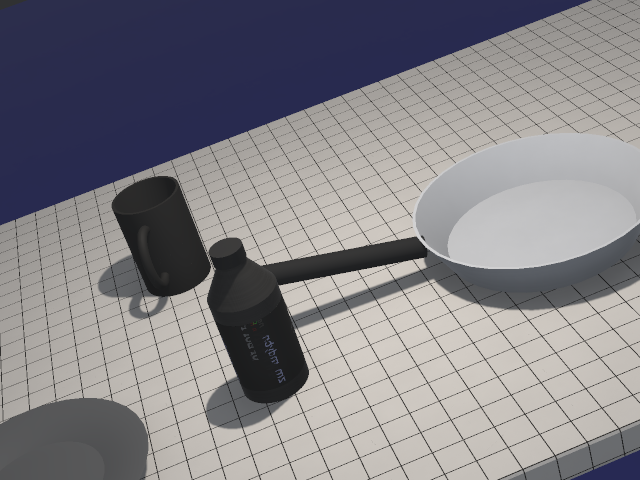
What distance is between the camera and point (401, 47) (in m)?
3.528

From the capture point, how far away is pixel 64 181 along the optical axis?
3.379m

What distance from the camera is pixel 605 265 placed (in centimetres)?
101.7

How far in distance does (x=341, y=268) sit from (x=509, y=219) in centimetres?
19.4

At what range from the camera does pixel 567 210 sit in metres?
1.117

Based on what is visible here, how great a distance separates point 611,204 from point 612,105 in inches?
8.50

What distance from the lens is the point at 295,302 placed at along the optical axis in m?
1.120

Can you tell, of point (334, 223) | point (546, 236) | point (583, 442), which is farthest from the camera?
point (334, 223)

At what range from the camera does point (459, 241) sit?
1.124 m

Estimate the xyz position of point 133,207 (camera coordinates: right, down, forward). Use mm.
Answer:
(-202, -35, 1206)

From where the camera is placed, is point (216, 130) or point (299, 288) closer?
point (299, 288)

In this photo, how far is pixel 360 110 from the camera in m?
1.449

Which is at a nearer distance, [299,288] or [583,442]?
[583,442]

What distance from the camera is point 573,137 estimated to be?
1.157 metres

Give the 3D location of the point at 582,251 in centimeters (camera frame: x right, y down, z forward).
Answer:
(24.9, 1.1, 105.3)

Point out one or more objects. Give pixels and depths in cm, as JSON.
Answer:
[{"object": "mug", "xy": [161, 236], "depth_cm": 115.6}]

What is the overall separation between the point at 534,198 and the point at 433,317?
0.200 meters

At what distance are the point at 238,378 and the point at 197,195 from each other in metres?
0.419
